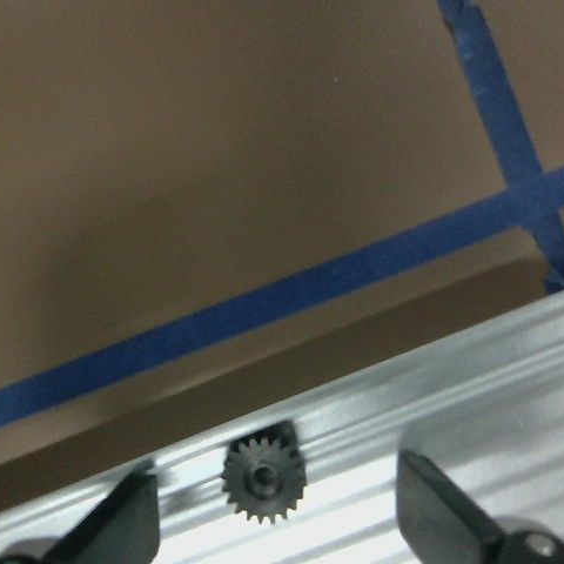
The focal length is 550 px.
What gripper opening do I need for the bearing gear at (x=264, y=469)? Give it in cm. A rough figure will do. Approximately 2 cm.
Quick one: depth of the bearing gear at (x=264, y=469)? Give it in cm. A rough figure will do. Approximately 14 cm.
